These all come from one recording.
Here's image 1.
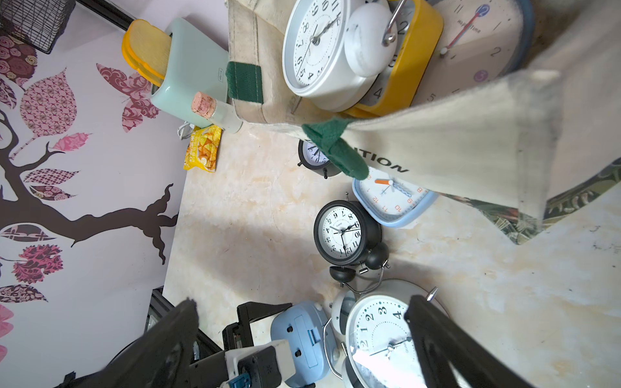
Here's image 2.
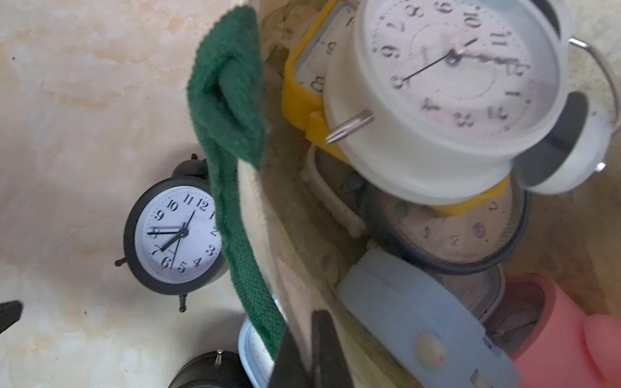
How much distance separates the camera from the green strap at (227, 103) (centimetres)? 7.6
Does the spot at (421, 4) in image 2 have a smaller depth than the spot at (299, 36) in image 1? yes
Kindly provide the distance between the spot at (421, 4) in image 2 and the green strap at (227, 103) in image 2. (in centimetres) 12.1
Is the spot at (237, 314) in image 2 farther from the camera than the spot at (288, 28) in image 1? yes
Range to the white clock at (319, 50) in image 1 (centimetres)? 21.7
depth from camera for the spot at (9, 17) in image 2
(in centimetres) 32.9
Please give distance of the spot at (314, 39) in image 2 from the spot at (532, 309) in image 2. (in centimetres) 22.3
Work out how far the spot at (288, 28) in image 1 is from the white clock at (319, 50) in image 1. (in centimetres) 5.4
